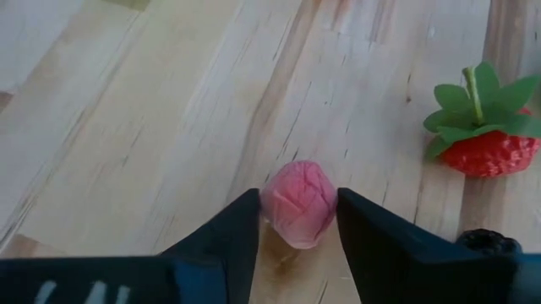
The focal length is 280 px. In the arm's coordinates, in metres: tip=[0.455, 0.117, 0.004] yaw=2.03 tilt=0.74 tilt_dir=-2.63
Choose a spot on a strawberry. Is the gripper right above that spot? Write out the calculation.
Strawberry: pixel (489, 152)
Spot straight below the gripper: (301, 200)
Offset right in the image ~ 0.070 m
Offset up in the image ~ 0.016 m
Image right, in the arm's axes = (cos(yaw), sin(yaw)) = (cos(2.03), sin(2.03)) = (-0.443, 0.896)
Image up, in the arm's axes = (-sin(yaw), cos(yaw)) = (-0.896, -0.443)
Move = offset right * image right + offset up * image up = 0.070 * (-0.443, 0.896) + 0.016 * (-0.896, -0.443) = (-0.045, 0.056) m
Goal = tip + move = (0.455, 0.117) + (-0.045, 0.056) = (0.410, 0.173) m
Distance to move = sqrt((-0.045)**2 + 0.056**2) = 0.072 m
Lined up (within 0.02 m)? 0.072 >= 0.02, so no
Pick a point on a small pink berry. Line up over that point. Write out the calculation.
Small pink berry: pixel (297, 203)
Spot straight below the gripper: (301, 200)
Offset right in the image ~ -0.002 m
Offset up in the image ~ -0.004 m
Image right, in the arm's axes = (cos(yaw), sin(yaw)) = (cos(2.03), sin(2.03)) = (-0.443, 0.896)
Image up, in the arm's axes = (-sin(yaw), cos(yaw)) = (-0.896, -0.443)
Move = offset right * image right + offset up * image up = -0.002 * (-0.443, 0.896) + (-0.004) * (-0.896, -0.443) = (0.004, 0.000) m
Goal = tip + move = (0.455, 0.117) + (0.004, 0.000) = (0.459, 0.117) m
Distance to move = sqrt(0.004**2 + 0.000**2) = 0.004 m
Lined up to begin with (within 0.02 m)? 0.004 < 0.02, so yes
